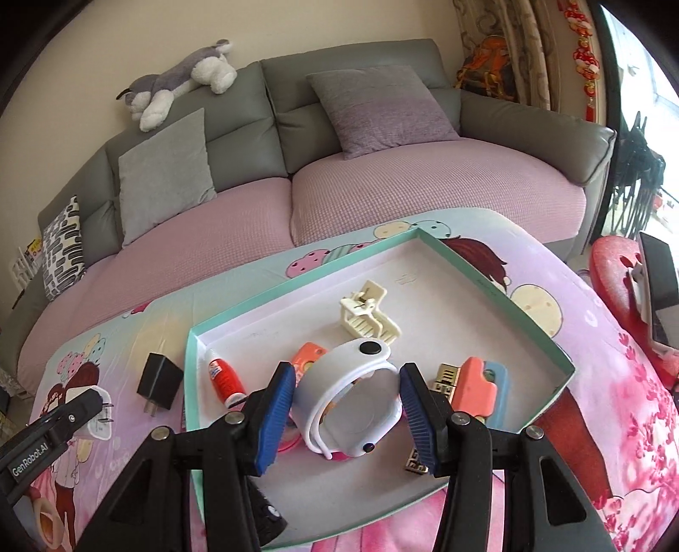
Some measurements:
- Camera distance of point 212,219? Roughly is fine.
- 56 cm
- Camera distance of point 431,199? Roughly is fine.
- 44 cm
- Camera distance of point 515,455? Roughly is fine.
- 6 cm
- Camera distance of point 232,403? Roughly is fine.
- 20 cm
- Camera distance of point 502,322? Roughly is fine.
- 21 cm
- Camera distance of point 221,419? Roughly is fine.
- 8 cm
